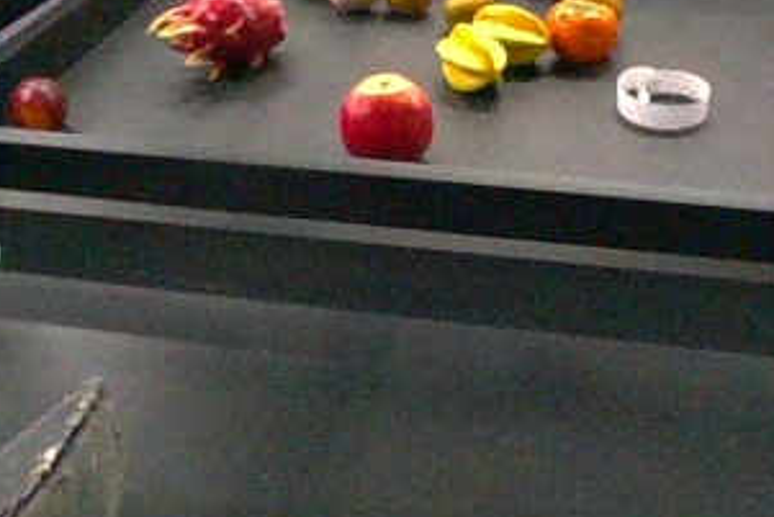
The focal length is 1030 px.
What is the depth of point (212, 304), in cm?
83.4
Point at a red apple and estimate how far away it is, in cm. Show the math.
Pixel: (384, 111)
Edges: (340, 117), (433, 117)
Size in pixels = 433 - 340 = 93 px
Actual size ≈ 9.0 cm
Distance from the camera = focal length × actual size / size in pixels = 1030 × 9.0 / 93 = 99.7 cm
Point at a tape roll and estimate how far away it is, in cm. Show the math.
Pixel: (685, 93)
Edges: (619, 96), (708, 105)
Size in pixels = √((708 - 619)² + (105 - 96)²) = 89 px
Actual size ≈ 9.5 cm
Distance from the camera = focal length × actual size / size in pixels = 1030 × 9.5 / 89 = 109.9 cm
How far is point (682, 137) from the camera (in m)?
1.065
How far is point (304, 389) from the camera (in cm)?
74.7
